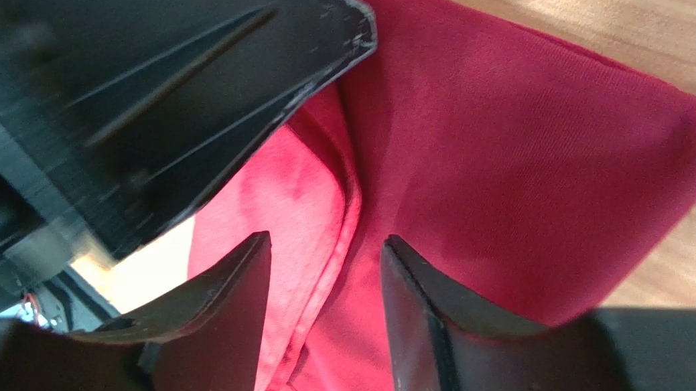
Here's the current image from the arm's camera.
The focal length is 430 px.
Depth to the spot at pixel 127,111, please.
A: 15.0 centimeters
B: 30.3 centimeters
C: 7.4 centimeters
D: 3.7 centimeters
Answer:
C
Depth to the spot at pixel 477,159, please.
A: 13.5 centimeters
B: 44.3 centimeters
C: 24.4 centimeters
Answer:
A
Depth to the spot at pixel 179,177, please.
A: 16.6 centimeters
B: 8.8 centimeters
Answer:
B
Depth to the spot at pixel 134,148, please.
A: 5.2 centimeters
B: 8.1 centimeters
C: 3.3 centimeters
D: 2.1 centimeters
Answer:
B
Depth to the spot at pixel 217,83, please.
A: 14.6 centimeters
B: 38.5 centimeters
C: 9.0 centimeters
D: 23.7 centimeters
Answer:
C
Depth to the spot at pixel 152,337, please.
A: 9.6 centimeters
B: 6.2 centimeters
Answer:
B
